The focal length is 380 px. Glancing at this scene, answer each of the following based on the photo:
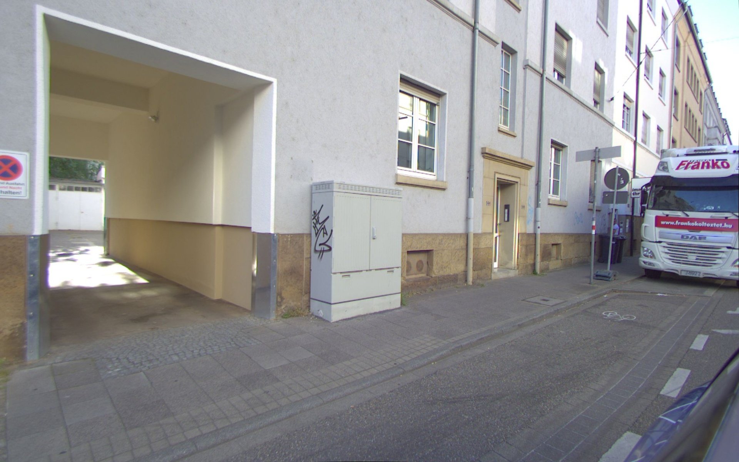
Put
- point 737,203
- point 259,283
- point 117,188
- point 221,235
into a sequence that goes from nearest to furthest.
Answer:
point 259,283 → point 221,235 → point 737,203 → point 117,188

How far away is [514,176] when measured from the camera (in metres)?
9.74

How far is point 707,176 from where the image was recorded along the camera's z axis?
32.9 ft

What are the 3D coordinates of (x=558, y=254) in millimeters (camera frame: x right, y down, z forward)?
(6211, 872, 12261)

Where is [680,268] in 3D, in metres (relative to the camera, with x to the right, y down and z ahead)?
(8.53, 1.08, 10.32)

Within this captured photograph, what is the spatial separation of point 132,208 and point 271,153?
6.99m

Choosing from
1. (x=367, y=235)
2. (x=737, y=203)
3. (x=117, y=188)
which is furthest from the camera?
(x=117, y=188)

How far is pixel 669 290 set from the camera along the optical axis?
877cm

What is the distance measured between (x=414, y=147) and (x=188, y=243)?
4646 millimetres

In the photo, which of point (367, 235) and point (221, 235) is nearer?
point (367, 235)

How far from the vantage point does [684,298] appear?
7.95 meters

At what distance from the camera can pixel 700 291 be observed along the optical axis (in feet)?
28.9

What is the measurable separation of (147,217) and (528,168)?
9.72m

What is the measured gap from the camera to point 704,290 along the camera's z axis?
29.6 feet

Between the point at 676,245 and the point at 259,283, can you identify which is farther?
the point at 676,245

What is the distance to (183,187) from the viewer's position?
725 centimetres

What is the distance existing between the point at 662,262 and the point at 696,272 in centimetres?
75

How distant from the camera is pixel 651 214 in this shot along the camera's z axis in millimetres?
10765

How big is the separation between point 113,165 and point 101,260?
2.96 m

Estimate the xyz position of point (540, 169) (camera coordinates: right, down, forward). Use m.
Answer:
(4.93, -1.53, 10.72)

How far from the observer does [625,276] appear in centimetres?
1056

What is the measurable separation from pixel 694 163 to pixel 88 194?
98.5 feet

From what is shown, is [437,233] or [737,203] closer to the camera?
[437,233]
